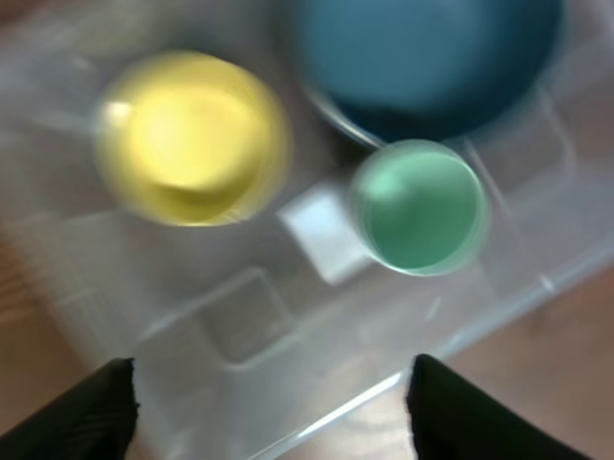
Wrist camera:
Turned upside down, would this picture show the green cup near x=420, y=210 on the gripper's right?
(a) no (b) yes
a
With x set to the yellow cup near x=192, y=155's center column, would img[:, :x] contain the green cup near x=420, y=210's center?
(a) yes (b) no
b
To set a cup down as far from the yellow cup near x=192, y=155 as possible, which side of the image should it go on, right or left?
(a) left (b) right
b
